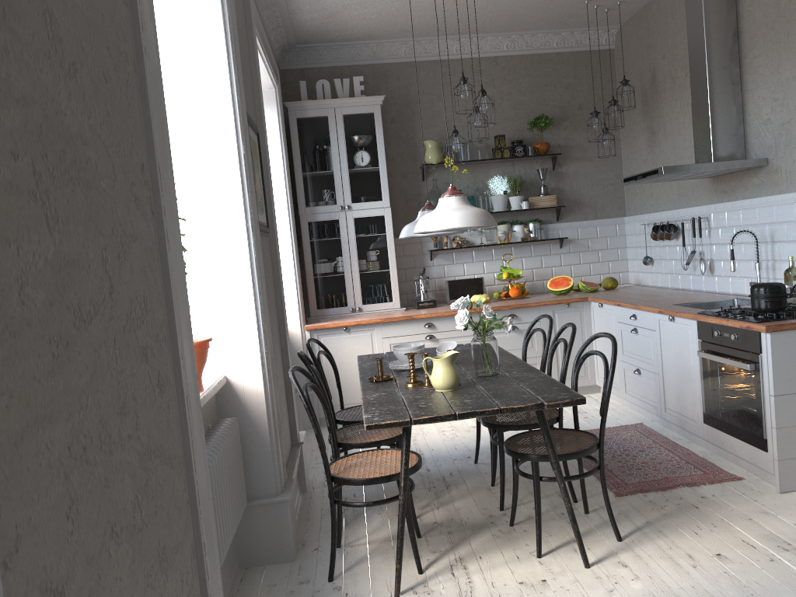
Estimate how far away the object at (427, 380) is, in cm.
329.0
